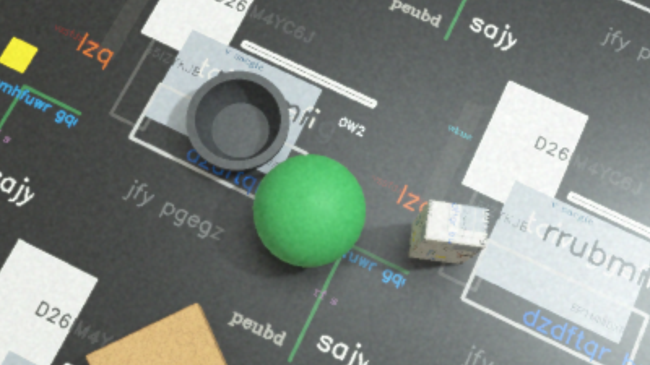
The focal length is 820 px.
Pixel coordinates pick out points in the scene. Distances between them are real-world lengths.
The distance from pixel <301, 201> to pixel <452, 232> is 7.2 centimetres.
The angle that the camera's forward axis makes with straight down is 13°.
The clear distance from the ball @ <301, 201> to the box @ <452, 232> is 2.7 centimetres.
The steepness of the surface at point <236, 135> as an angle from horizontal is 0°.
